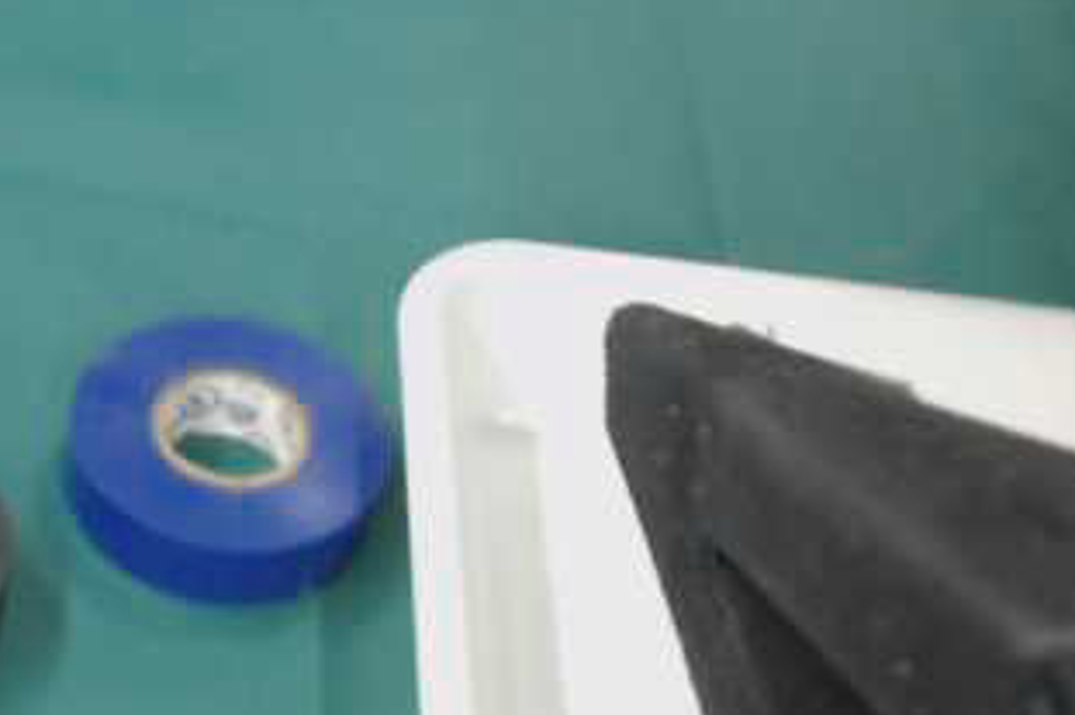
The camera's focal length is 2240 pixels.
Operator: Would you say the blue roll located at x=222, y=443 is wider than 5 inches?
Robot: no
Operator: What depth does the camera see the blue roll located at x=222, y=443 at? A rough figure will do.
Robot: approximately 20 inches
